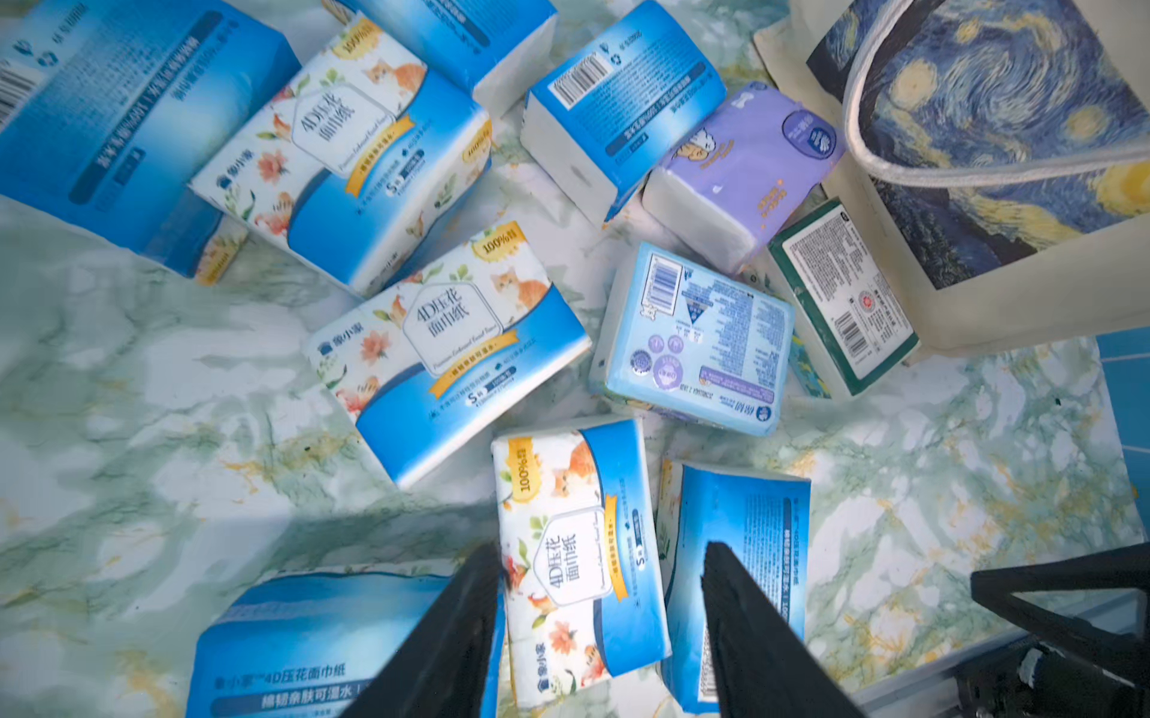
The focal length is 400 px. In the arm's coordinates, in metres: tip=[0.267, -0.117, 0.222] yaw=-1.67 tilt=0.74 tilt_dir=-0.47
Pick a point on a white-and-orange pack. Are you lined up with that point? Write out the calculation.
White-and-orange pack: at (579, 510)
Where the gripper would land, going straight down: (515, 486)
Gap right in the picture ~ 0.038 m
Gap up in the picture ~ -0.013 m
Picture right, in the arm's axes = (cos(yaw), sin(yaw)) = (cos(-1.67), sin(-1.67)) = (-0.099, -0.995)
Picture up, in the arm's axes = (-sin(yaw), cos(yaw)) = (0.995, -0.099)
Move = gap right * picture right + gap up * picture up = 0.038 * (-0.099, -0.995) + (-0.013) * (0.995, -0.099) = (-0.017, -0.037) m
New position = tip + move = (0.267, -0.117) + (-0.017, -0.037) = (0.250, -0.154) m
Distance to move = sqrt((-0.017)**2 + (-0.037)**2) = 0.041 m
Lined up (within 0.02 m)? 0.041 >= 0.02, so no
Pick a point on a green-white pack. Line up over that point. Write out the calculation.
Green-white pack: at (853, 298)
Where the gripper would land, going straight down: (515, 486)
Gap right in the picture ~ 0.272 m
Gap up in the picture ~ 0.128 m
Picture right, in the arm's axes = (cos(yaw), sin(yaw)) = (cos(-1.67), sin(-1.67)) = (-0.099, -0.995)
Picture up, in the arm's axes = (-sin(yaw), cos(yaw)) = (0.995, -0.099)
Move = gap right * picture right + gap up * picture up = 0.272 * (-0.099, -0.995) + 0.128 * (0.995, -0.099) = (0.100, -0.283) m
New position = tip + move = (0.267, -0.117) + (0.100, -0.283) = (0.367, -0.400) m
Distance to move = sqrt(0.100**2 + (-0.283)**2) = 0.300 m
Lined up already (within 0.02 m)? 0.300 >= 0.02, so no
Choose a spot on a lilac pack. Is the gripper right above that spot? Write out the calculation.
Lilac pack: at (739, 161)
Where the gripper would land, going straight down: (515, 486)
Gap right in the picture ~ 0.157 m
Gap up in the picture ~ 0.215 m
Picture right, in the arm's axes = (cos(yaw), sin(yaw)) = (cos(-1.67), sin(-1.67)) = (-0.099, -0.995)
Picture up, in the arm's axes = (-sin(yaw), cos(yaw)) = (0.995, -0.099)
Move = gap right * picture right + gap up * picture up = 0.157 * (-0.099, -0.995) + 0.215 * (0.995, -0.099) = (0.198, -0.177) m
New position = tip + move = (0.267, -0.117) + (0.198, -0.177) = (0.465, -0.294) m
Distance to move = sqrt(0.198**2 + (-0.177)**2) = 0.266 m
Lined up (within 0.02 m)? 0.266 >= 0.02, so no
